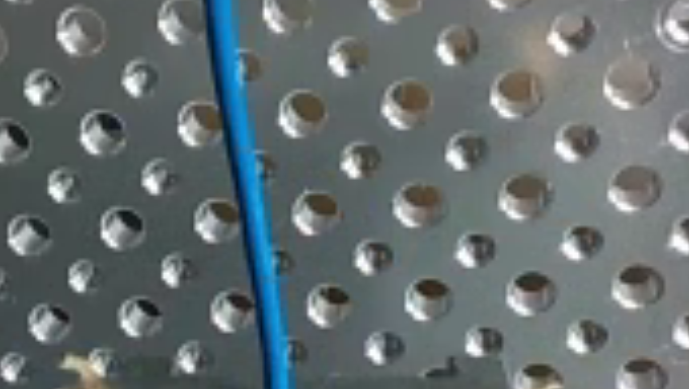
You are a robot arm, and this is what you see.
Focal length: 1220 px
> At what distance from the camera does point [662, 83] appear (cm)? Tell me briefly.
22.4 centimetres or so.
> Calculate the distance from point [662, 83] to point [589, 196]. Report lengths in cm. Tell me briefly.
Best guess: 2.4 centimetres.
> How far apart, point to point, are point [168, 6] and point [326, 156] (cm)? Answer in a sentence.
They're about 4.1 centimetres apart.
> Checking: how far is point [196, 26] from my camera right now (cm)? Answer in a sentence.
Its depth is about 23.4 centimetres.
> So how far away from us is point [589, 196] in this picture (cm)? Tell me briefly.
Close to 23.2 centimetres.
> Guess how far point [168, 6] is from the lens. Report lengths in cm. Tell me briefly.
Close to 22.9 centimetres.
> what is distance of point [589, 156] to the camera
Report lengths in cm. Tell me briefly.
Around 22.9 centimetres.
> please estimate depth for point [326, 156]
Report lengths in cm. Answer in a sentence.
I'd say 23.5 centimetres.
